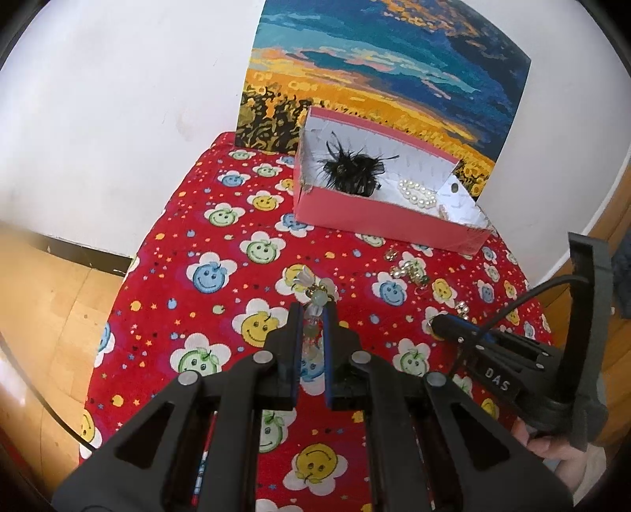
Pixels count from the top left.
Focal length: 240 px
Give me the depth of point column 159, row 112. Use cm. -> 33.6 cm.
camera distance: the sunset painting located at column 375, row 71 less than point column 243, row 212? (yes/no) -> No.
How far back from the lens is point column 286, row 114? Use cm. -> 32.2 cm.
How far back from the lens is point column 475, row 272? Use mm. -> 276 mm.
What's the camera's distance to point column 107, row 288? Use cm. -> 63.6 cm.
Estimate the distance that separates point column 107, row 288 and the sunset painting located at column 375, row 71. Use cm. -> 99.1 cm.
